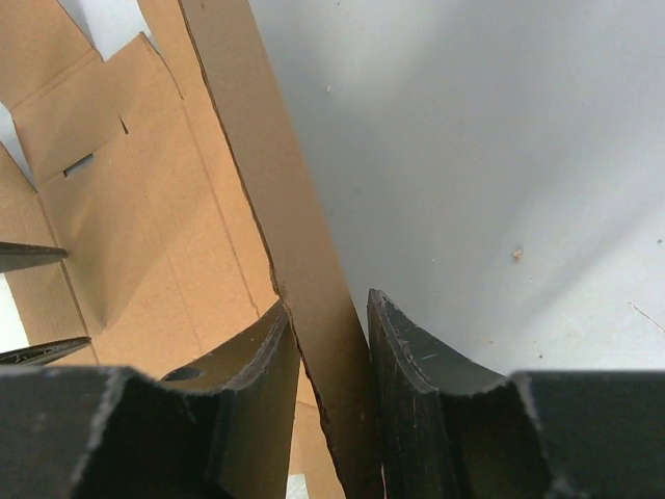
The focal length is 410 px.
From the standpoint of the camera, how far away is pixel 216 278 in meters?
0.243

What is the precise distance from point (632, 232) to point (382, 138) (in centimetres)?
11.3

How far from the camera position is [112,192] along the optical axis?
26.2 centimetres

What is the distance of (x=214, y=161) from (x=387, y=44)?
4.38 inches

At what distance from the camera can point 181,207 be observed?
0.245m

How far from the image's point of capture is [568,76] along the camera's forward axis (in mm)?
167

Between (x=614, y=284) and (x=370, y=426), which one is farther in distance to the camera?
(x=614, y=284)

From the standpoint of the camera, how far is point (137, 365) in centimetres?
26.8

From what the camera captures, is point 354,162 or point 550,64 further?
point 354,162

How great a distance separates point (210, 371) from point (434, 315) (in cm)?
13.9

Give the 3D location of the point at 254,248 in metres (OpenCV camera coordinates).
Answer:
(-0.046, 0.002, 0.228)

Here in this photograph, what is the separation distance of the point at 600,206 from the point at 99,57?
29.0cm

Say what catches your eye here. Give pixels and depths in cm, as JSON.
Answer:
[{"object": "sheet", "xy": [145, 229], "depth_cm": 25.6}]

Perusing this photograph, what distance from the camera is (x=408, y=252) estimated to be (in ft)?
0.643

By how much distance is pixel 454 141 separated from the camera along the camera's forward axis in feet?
0.606

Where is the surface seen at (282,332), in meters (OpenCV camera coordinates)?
(-0.014, 0.021, 0.102)

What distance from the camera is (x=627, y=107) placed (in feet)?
0.529

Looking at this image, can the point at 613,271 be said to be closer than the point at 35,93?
Yes
